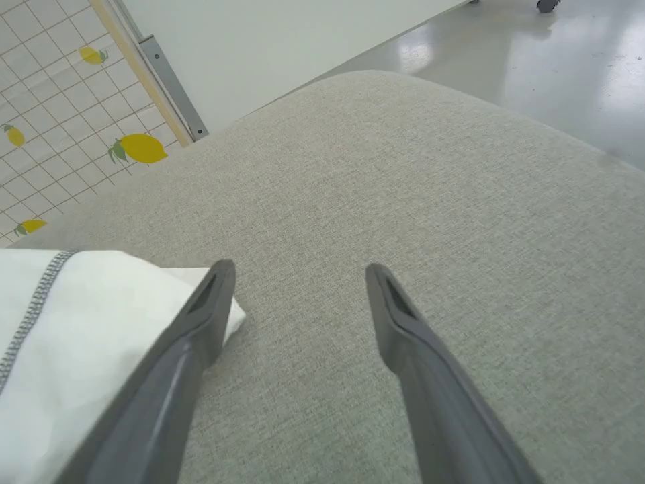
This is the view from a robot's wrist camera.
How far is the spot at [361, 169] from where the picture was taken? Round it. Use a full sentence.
From the viewpoint of this photo, the spot at [361, 169] is 25 centimeters away.
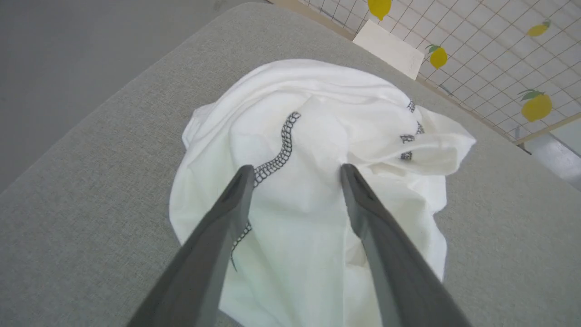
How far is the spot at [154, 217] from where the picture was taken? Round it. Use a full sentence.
From the viewpoint of this photo, the spot at [154, 217] is 18 centimeters away.
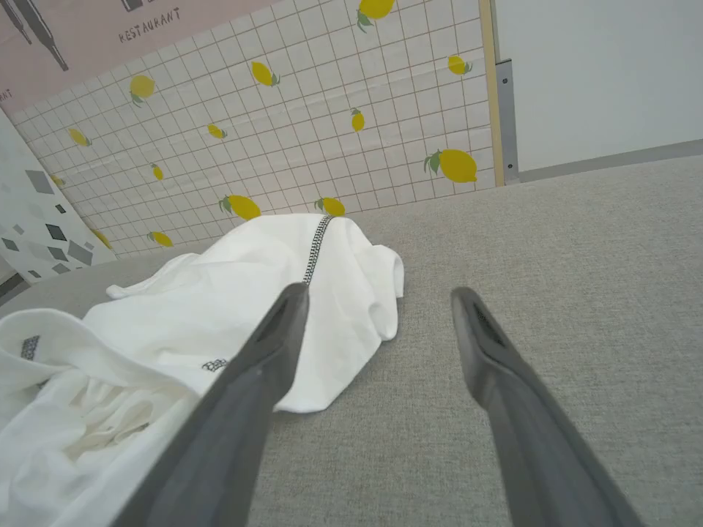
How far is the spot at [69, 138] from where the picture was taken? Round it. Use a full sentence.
From the viewpoint of this photo, the spot at [69, 138] is 101 centimeters away.
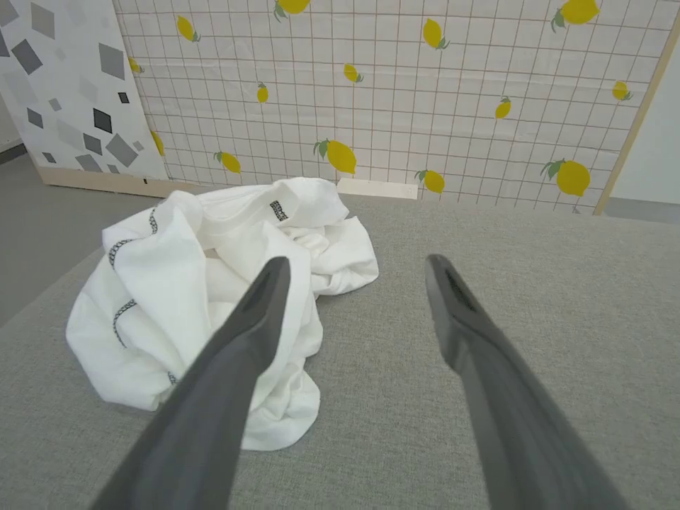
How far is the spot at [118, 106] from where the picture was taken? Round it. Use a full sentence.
From the viewpoint of this photo, the spot at [118, 106] is 99 centimeters away.
